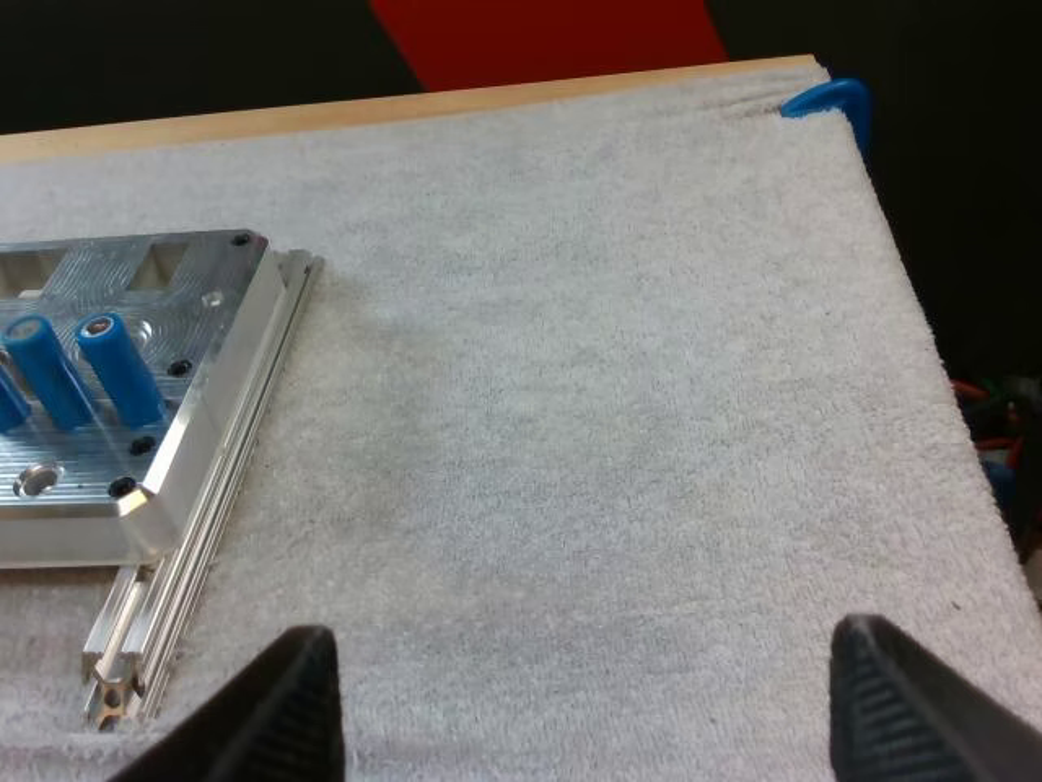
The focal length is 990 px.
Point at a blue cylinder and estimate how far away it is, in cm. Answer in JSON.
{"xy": [30, 341], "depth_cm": 38.9}
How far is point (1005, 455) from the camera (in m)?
1.210
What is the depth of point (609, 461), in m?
0.439
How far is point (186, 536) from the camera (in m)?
0.408
